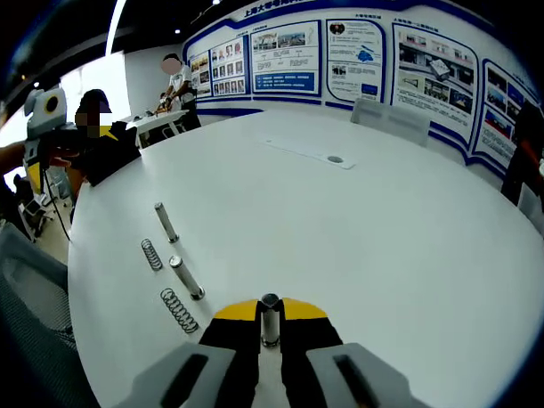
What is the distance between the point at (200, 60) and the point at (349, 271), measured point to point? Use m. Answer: About 4.567 m, straight-line.
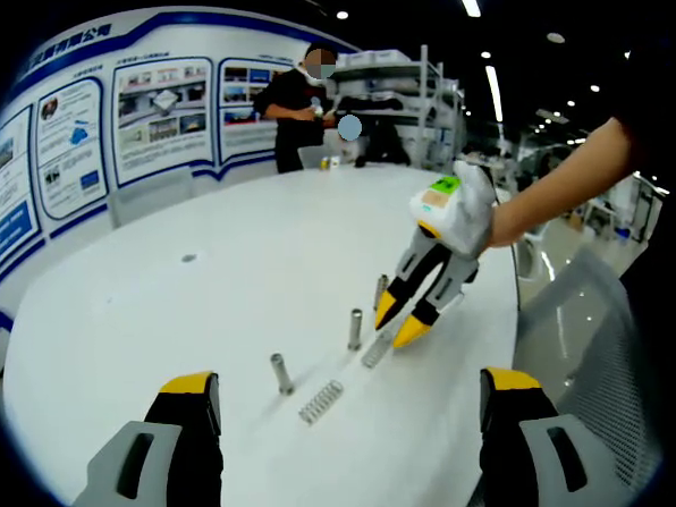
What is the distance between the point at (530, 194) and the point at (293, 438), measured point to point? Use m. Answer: About 0.354 m, straight-line.
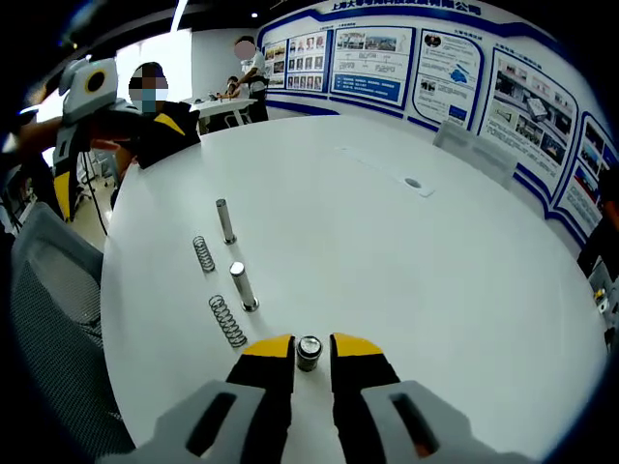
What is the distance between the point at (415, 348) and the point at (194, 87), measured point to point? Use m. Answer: About 4.935 m, straight-line.
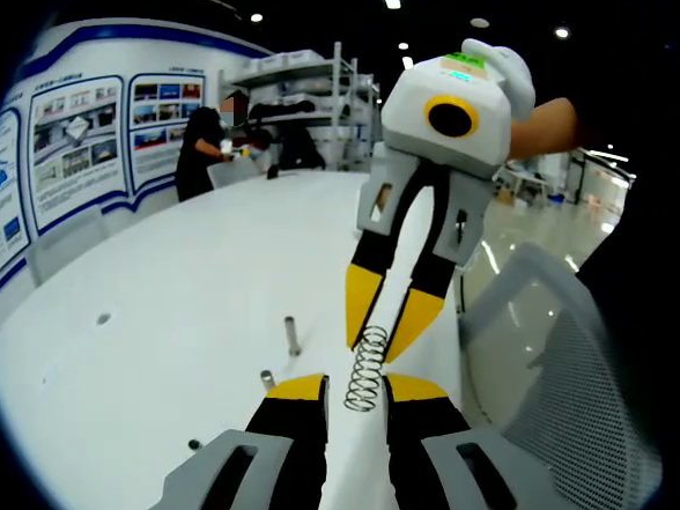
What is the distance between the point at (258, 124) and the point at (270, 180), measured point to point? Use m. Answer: About 1.281 m, straight-line.
